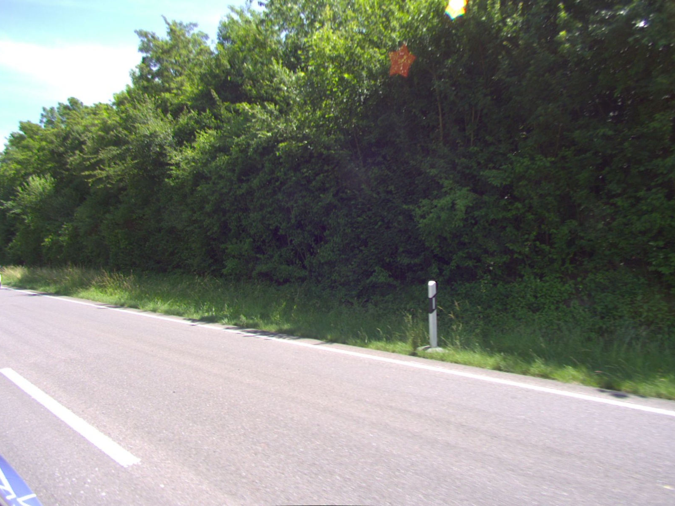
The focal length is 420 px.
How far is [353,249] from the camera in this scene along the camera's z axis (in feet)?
42.8

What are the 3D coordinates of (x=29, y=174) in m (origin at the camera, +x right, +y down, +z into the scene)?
(-30.72, -7.60, 41.18)

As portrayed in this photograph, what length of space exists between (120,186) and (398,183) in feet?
67.3

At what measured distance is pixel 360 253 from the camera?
12.9m

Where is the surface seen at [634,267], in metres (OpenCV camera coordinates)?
(6.25, 0.30, 9.05)

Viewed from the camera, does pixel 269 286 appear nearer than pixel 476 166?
No

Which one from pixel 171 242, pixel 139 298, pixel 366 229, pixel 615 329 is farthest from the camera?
pixel 171 242

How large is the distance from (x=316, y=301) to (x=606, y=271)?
7.03 m

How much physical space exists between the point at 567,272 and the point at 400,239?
4085 mm

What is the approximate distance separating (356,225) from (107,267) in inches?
790

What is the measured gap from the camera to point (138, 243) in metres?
23.6

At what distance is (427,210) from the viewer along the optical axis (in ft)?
32.4

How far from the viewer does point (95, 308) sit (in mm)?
13228

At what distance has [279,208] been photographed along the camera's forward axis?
15.1 meters

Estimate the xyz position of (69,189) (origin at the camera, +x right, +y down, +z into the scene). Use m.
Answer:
(-25.25, -5.84, 39.00)

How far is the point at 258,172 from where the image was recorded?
15970 mm

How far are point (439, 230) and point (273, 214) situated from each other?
7361mm

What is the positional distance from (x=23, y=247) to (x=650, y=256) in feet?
150

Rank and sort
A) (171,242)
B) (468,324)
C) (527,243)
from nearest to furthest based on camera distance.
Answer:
(468,324), (527,243), (171,242)

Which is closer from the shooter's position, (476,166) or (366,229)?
(476,166)

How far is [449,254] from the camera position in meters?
11.1

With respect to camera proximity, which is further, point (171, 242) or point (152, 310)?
point (171, 242)

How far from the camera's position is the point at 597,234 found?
8878 mm
